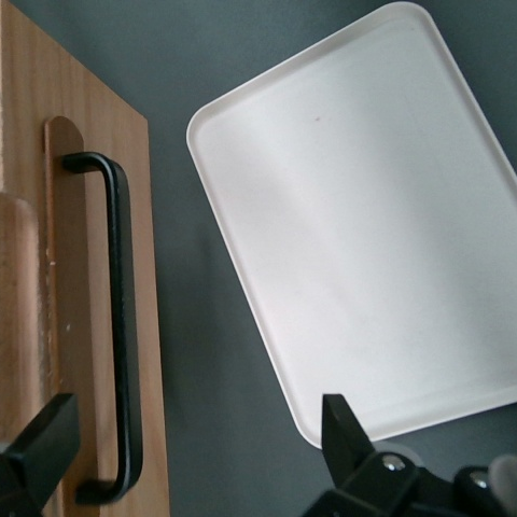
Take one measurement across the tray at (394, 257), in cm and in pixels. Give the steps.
Actual size ≈ 39.7 cm
Opposite edges: (313, 45), (456, 417)
Size in the image = √((456 - 313)² + (417 - 45)²) = 399 px
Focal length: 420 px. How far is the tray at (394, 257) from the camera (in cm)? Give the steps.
Depth = focal length × actual size / size in the image = 420 × 39.7 / 399 = 41.8 cm
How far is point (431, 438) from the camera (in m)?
0.384
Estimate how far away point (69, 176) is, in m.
0.205
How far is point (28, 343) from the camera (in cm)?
18.3
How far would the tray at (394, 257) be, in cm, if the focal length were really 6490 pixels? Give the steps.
Depth = focal length × actual size / size in the image = 6490 × 39.7 / 399 = 645.7 cm
